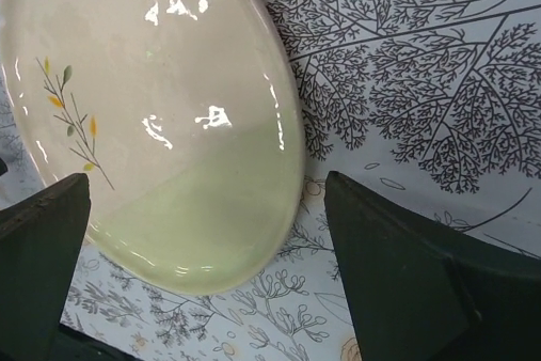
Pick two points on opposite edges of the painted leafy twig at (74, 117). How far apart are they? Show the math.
Actual size ≈ 7.8 cm
Opposite edges: (46, 58), (103, 177)
Apparent size = √((103 - 46)² + (177 - 58)²) = 132 px
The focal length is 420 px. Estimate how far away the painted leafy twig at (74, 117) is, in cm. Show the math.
Distance = focal length · actual size / apparent size = 420 · 7.8 / 132 = 24.8 cm
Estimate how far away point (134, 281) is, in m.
0.291
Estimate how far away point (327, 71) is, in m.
0.155
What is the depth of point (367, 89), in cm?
14.8
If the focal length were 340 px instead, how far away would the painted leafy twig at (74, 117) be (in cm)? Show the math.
Distance = focal length · actual size / apparent size = 340 · 7.8 / 132 = 20.1 cm
